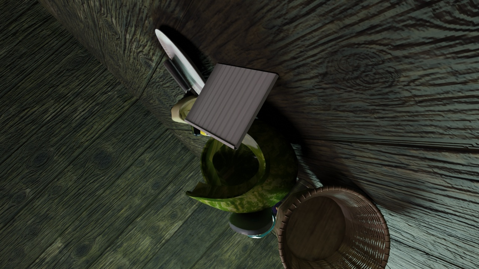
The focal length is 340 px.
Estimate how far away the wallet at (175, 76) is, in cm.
96.7
